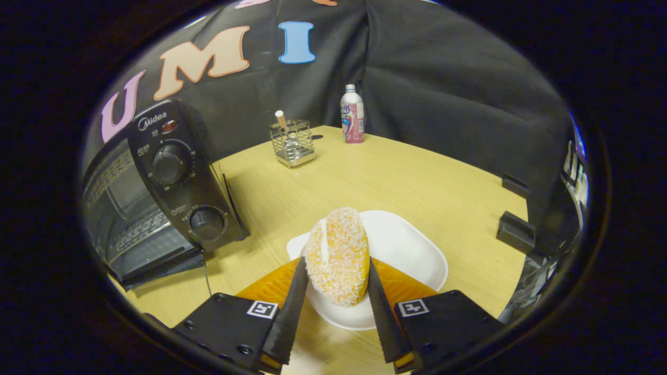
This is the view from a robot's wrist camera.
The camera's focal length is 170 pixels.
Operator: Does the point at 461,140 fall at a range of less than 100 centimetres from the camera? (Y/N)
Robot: Y
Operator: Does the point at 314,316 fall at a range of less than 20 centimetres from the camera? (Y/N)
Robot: Y
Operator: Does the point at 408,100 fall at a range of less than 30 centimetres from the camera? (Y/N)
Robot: N
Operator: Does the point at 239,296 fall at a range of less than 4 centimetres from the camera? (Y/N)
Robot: N
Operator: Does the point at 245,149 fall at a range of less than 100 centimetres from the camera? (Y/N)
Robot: Y
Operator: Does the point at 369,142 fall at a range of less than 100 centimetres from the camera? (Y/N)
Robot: Y
